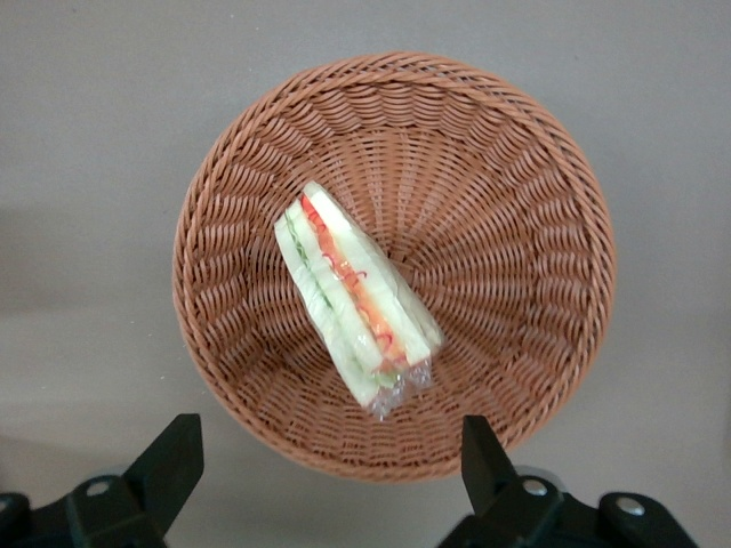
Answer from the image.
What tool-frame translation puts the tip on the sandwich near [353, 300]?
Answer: 0.4 centimetres right, 2.6 centimetres up, 8.9 centimetres forward
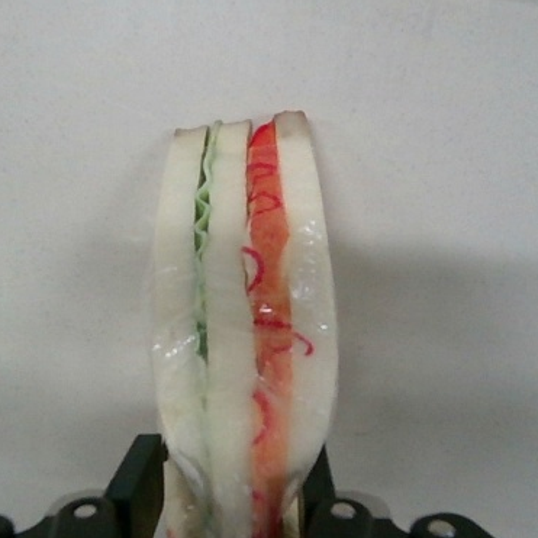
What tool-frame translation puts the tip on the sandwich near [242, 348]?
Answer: 0.4 centimetres right, 3.8 centimetres up, 1.1 centimetres back
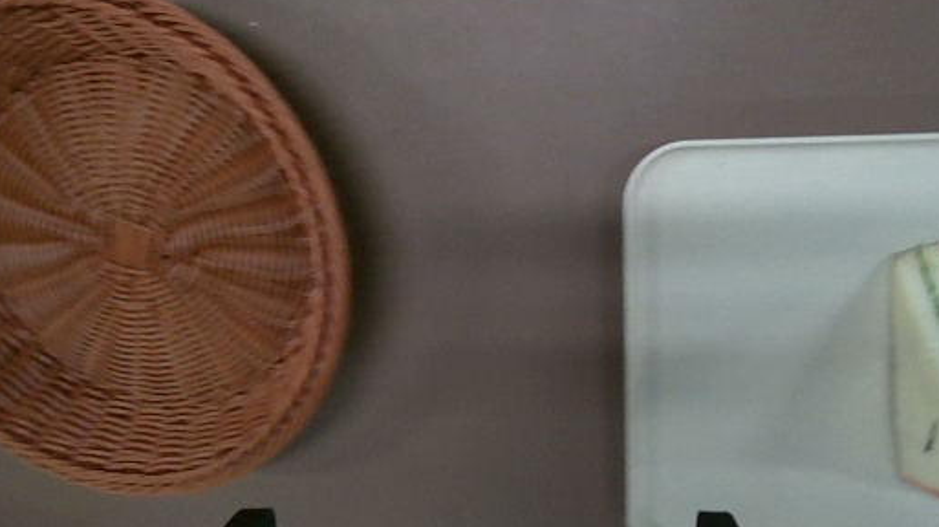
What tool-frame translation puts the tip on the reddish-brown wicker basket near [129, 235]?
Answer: 23.7 centimetres left, 4.2 centimetres up, 27.4 centimetres forward
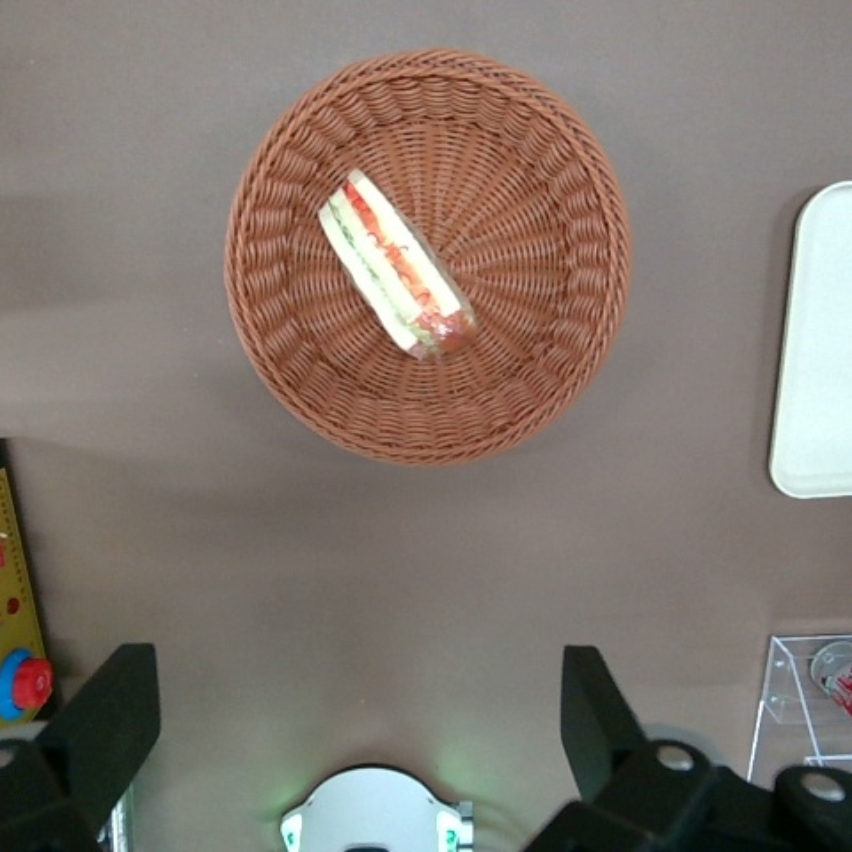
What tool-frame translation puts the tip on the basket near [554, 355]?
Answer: 12.3 centimetres right, 5.1 centimetres up, 39.2 centimetres forward
